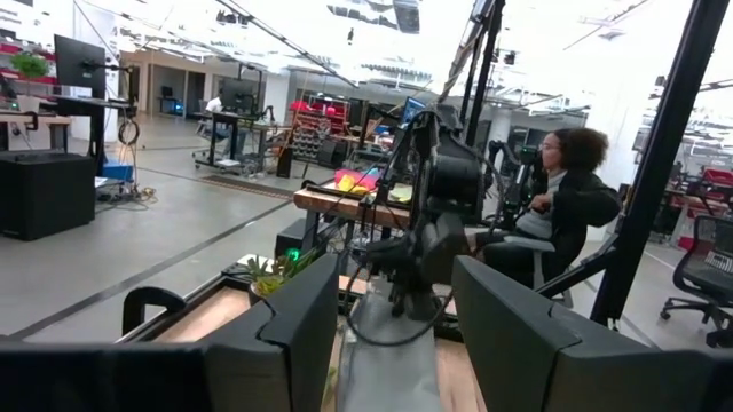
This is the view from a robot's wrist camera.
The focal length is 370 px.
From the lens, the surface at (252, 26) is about 16.9 ft away.
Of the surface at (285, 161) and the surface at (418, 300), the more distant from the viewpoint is the surface at (285, 161).
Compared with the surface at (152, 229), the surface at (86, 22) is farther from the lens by 3.6 ft.
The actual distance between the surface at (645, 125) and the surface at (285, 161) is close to 15.4 ft.
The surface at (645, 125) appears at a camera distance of 14.4 ft.
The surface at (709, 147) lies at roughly 14.2 ft from the camera.
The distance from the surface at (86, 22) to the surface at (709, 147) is 24.7 ft.
